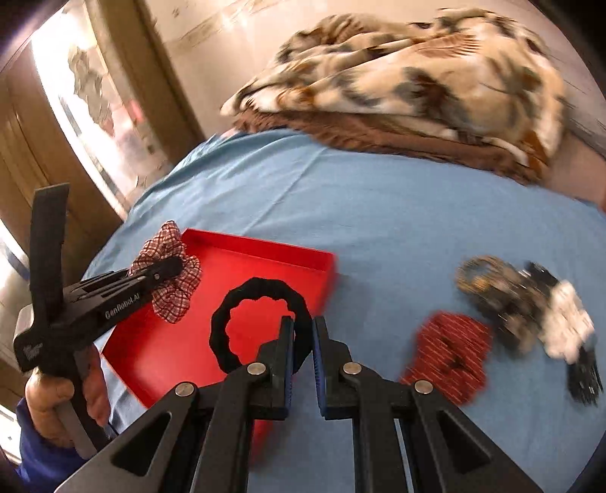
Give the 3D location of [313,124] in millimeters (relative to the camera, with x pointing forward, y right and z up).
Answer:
(483, 33, 324)

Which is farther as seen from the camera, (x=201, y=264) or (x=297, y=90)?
(x=297, y=90)

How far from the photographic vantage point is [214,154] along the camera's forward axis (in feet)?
1.801

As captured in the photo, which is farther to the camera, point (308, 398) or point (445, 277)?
point (445, 277)

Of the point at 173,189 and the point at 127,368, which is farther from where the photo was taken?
the point at 173,189

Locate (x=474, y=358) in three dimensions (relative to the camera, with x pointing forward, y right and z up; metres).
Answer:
(0.139, 0.144, -0.080)

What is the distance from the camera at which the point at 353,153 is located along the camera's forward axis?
1.448 feet

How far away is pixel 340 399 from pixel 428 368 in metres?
0.134

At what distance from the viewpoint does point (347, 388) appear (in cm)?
6.7

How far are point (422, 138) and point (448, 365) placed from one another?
15.92 inches

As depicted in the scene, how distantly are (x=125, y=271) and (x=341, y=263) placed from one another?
23.9 centimetres

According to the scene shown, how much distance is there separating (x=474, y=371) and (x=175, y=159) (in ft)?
4.072

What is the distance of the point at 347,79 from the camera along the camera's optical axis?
1.162 feet

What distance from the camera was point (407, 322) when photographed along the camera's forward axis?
20.6 cm

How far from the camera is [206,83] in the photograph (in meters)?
0.823

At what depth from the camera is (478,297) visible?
18.2 centimetres

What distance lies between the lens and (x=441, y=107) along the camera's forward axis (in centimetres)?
28.0
